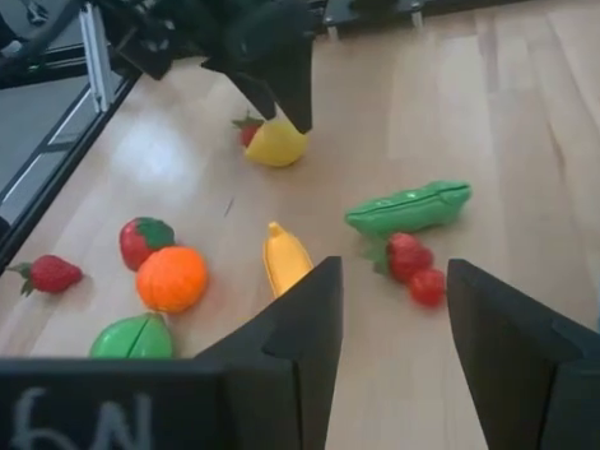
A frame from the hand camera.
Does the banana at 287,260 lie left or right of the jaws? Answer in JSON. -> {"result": "left"}
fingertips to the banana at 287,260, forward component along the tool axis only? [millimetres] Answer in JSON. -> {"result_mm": 167}
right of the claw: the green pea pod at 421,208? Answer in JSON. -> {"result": true}
